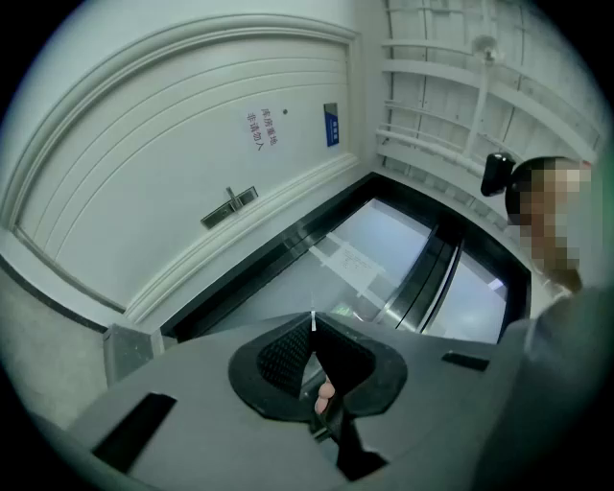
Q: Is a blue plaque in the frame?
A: Yes
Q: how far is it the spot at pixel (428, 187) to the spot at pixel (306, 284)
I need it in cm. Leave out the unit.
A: 159.6
